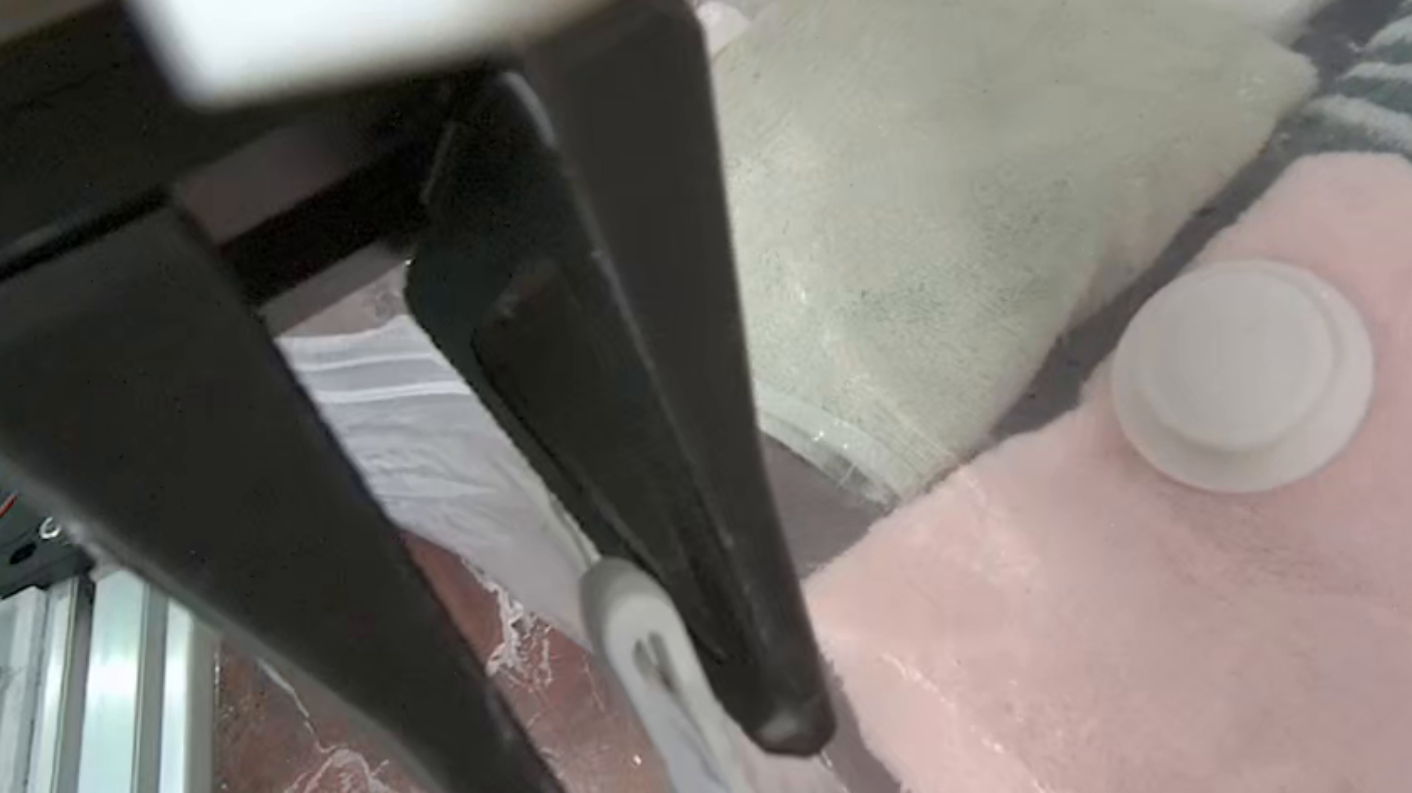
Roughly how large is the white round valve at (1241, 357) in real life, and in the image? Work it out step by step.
Actual size ≈ 5.4 cm
Edges: (1241, 261), (1241, 492)
Size in the image = 492 − 261 = 231 px
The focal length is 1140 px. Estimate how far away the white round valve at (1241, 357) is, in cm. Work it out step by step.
Depth = focal length × actual size ÷ size in the image = 1140 × 5.4 ÷ 231 = 26.6 cm
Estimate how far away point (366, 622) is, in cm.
9.7
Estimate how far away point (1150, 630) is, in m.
0.229
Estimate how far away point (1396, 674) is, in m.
0.216
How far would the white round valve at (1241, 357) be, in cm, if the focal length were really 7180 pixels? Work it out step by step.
Depth = focal length × actual size ÷ size in the image = 7180 × 5.4 ÷ 231 = 167.8 cm
